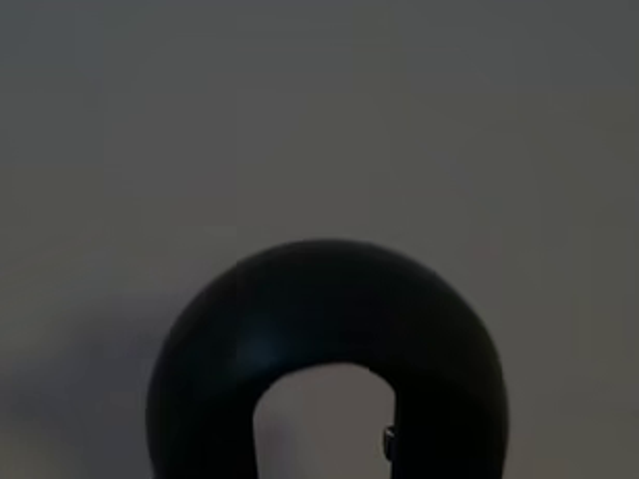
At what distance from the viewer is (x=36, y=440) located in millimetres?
293

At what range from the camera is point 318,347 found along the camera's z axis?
0.219ft

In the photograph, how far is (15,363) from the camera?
275mm

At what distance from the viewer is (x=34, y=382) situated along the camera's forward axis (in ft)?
0.910

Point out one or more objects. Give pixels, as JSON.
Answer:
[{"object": "black loop handle", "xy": [324, 432]}]

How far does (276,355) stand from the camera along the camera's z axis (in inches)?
2.56
